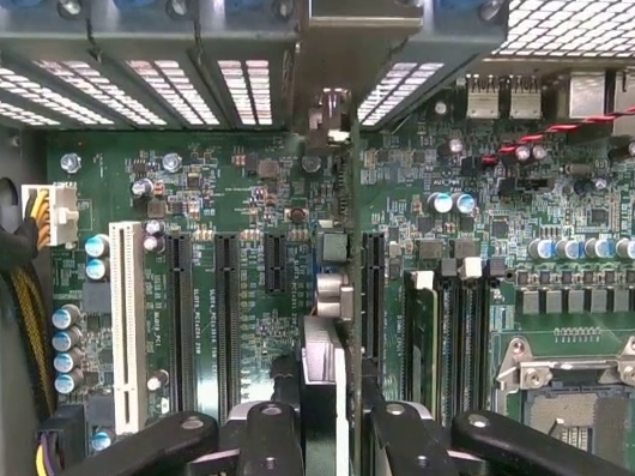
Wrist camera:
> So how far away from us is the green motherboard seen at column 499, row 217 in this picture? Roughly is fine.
0.21 metres
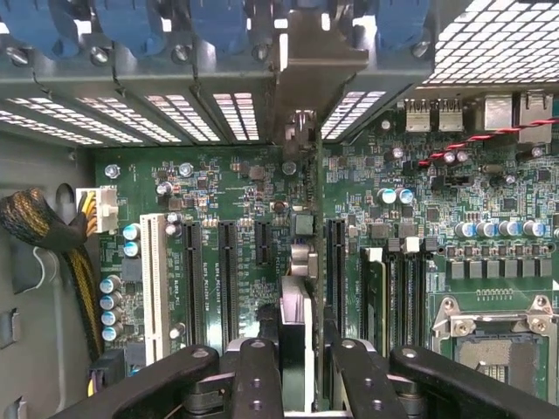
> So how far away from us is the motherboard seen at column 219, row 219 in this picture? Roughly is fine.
0.20 metres
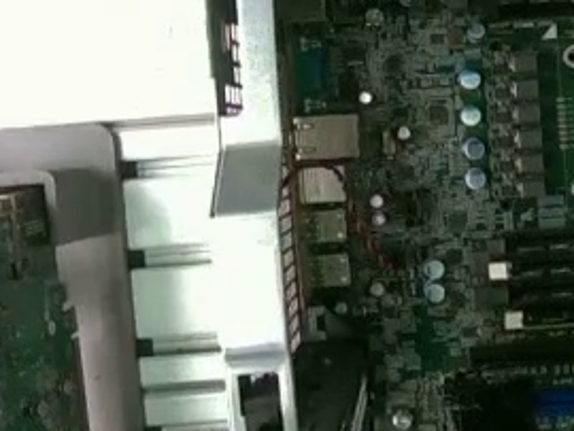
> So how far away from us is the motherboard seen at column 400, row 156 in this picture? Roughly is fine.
0.35 metres
